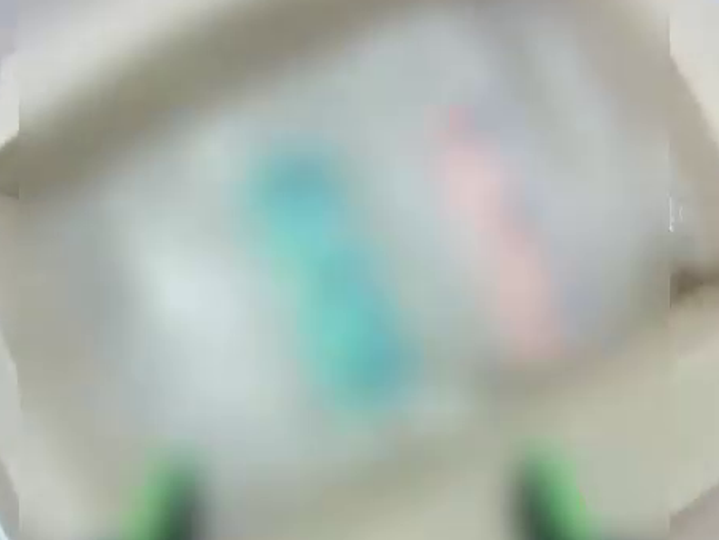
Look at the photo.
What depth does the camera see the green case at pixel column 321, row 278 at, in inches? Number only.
12.9
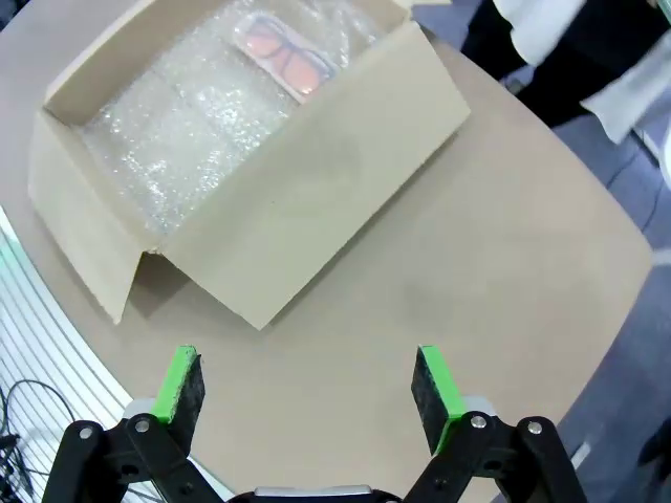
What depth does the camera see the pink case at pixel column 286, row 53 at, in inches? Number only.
15.8
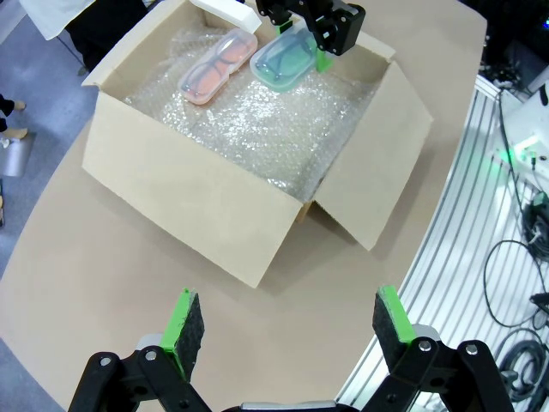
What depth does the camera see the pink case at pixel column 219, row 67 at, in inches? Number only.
18.6
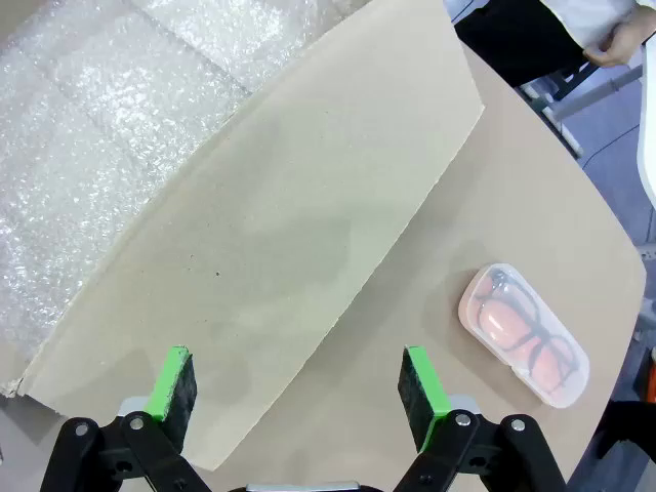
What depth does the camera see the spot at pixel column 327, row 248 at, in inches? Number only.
8.0
